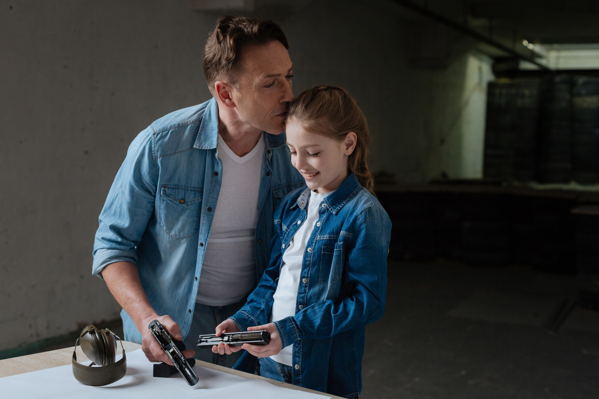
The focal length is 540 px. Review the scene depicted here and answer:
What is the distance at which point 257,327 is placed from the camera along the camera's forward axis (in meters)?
1.29

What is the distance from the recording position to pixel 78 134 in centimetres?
393

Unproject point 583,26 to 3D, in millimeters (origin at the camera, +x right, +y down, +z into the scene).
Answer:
(6066, -3701, 11484)

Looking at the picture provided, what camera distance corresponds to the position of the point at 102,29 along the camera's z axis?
4027 millimetres

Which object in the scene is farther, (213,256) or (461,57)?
(461,57)

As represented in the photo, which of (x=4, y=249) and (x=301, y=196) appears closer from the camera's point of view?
(x=301, y=196)

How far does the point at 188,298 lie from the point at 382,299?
2.05 feet

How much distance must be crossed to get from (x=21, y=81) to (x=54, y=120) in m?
0.33

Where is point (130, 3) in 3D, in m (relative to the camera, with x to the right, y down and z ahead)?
(-1.33, -1.54, 4.23)

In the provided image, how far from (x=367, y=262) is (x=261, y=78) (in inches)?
23.6

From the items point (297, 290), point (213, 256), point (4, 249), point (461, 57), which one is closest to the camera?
point (297, 290)

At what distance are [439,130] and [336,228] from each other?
1013 centimetres

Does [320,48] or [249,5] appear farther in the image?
[320,48]

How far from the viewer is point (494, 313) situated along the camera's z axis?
4.86 metres

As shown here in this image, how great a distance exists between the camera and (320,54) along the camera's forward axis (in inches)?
272

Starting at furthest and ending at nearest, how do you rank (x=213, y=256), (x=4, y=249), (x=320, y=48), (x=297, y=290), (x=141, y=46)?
(x=320, y=48) > (x=141, y=46) > (x=4, y=249) > (x=213, y=256) > (x=297, y=290)

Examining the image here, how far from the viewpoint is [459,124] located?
1183 cm

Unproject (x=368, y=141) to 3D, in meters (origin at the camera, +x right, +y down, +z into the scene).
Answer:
(0.20, -0.16, 1.52)

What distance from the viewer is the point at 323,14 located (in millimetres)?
6945

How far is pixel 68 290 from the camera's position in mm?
3980

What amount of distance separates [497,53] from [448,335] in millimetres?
10565

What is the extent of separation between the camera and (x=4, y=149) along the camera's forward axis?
3443 mm

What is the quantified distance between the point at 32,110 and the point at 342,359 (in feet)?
10.0
